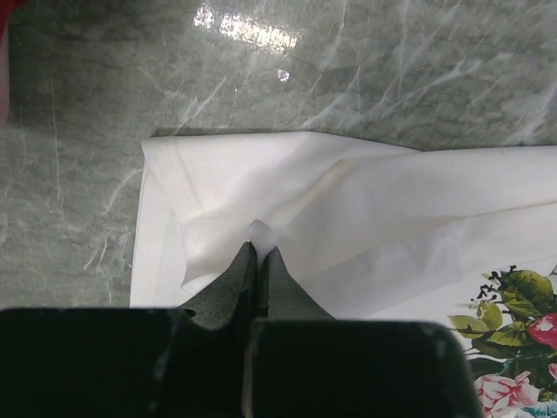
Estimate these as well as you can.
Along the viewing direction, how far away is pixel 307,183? 21.8 cm.
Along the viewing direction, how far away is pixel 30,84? 21.3 cm.
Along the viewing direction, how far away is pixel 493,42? 17.9 cm.
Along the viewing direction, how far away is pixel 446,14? 17.6 cm.
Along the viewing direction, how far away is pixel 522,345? 25.4 cm.
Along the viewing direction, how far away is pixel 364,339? 3.2 cm.
